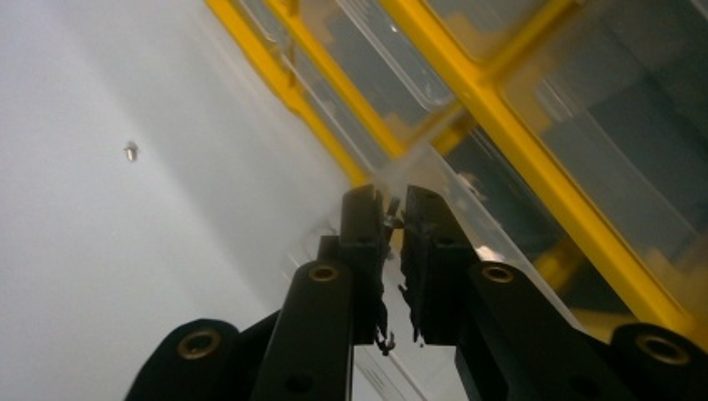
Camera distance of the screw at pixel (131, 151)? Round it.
13 inches

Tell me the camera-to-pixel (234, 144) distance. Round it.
13 inches

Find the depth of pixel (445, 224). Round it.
3 inches

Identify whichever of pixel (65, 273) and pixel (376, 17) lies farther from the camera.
pixel (65, 273)

